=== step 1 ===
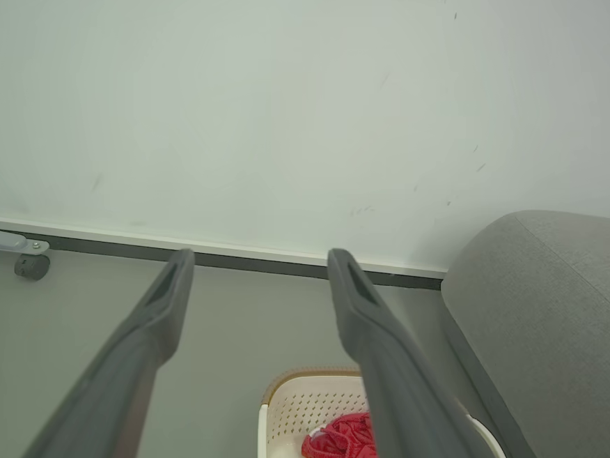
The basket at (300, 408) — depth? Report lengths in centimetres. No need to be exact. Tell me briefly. About 50 cm.
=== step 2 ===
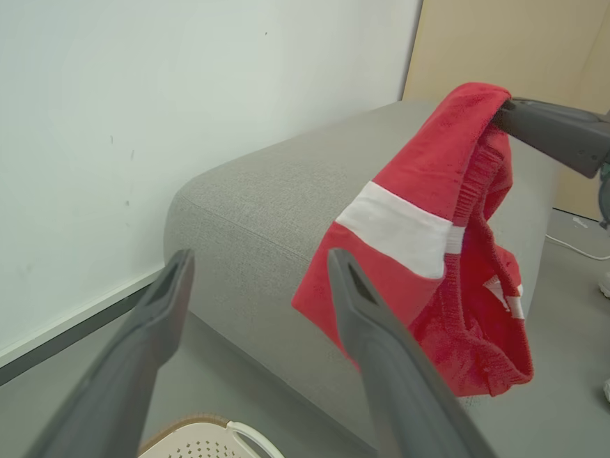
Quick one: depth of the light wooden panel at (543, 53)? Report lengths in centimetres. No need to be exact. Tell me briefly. Close to 117 cm.
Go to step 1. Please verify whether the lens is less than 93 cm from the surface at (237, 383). Yes
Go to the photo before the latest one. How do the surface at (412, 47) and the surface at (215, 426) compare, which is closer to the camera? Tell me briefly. Closer: the surface at (215, 426)
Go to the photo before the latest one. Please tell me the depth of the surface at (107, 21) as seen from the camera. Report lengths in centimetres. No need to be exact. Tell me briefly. Somewhere near 53 cm.
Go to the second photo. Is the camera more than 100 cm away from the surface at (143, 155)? No
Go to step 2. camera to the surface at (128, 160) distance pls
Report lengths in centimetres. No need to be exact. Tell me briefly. Somewhere near 62 cm.
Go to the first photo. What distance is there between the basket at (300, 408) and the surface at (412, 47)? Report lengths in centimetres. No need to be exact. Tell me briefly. Straight line: 63 cm.
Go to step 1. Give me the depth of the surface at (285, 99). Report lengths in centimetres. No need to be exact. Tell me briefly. I'd say 64 cm.
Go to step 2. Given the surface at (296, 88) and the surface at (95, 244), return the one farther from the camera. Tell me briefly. The farther one is the surface at (296, 88).
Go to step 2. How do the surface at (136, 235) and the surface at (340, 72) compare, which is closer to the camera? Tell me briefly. The surface at (136, 235) sits closer.
